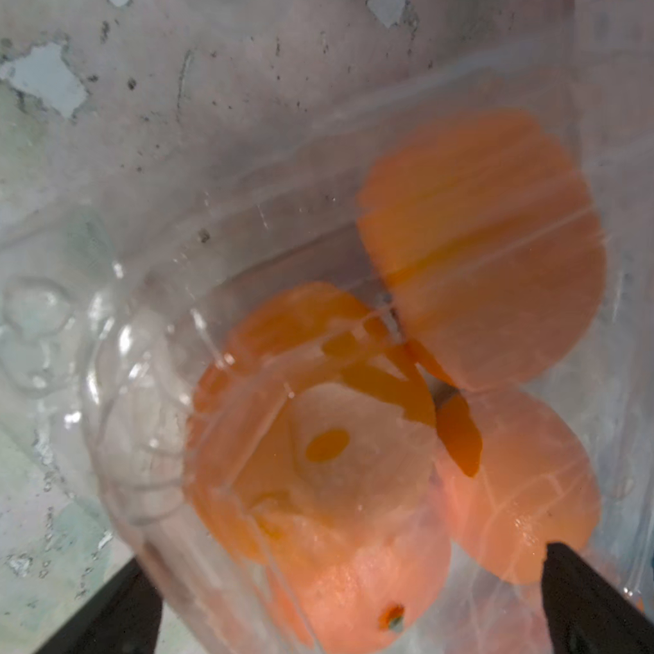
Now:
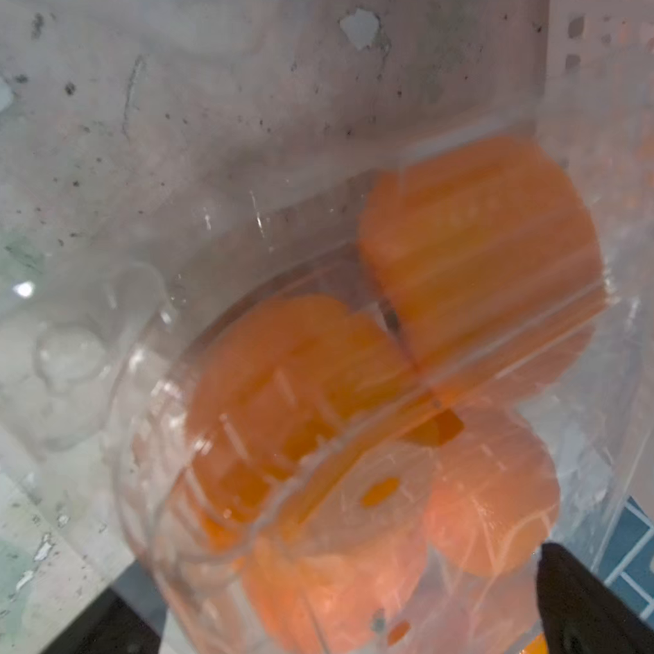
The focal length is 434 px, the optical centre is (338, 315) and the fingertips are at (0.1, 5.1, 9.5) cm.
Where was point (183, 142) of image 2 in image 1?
[228, 126]
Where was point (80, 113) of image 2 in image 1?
[141, 105]
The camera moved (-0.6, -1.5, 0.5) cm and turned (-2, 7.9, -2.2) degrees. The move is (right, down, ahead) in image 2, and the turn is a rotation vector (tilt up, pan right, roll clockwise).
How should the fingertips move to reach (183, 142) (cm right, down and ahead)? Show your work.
Same point in image 1: (228, 126)
Lens distortion: small
Without the rotation = (228, 126) rotated by (2, -7.9, 2.2) degrees = (167, 93)
Parallax in y = 93 - 142 = -49 px
Pixels from centre = 93 - 315 = -222 px
Depth = (focal length · move down - pixels from centre · move ahead) / parallax = (434 · (-1.5) - (-222) · 0.5) / (-49) = (-651 - (-111)) / (-49) = -540 / (-49) = 11.0 cm
Right of the camera ≈ -3.9 cm
Down from the camera ≈ -4.1 cm
Offset = (right, down, depth) - fingertips = (-3.9, -4.1, 11.0) - (0.1, 5.1, 9.5) = (-4.0, -9.2, 1.5) cm
Between the fingers? no
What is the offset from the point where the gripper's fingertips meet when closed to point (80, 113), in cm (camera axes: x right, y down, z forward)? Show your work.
Same point in image 1: (141, 105)
Lens distortion: small
Without the rotation = (141, 105) rotated by (2, -7.9, 2.2) degrees = (68, 59)
Parallax in y = 59 - 113 = -54 px
Pixels from centre = 59 - 315 = -256 px
Depth = (focal length · move down - pixels from centre · move ahead) / parallax = (434 · (-1.5) - (-256) · 0.5) / (-54) = (-651 - (-128)) / (-54) = -523 / (-54) = 9.7 cm
Right of the camera ≈ -5.8 cm
Down from the camera ≈ -4.2 cm
Offset = (right, down, depth) - fingertips = (-5.8, -4.2, 9.7) - (0.1, 5.1, 9.5) = (-5.9, -9.3, 0.2) cm
Between the fingers? no
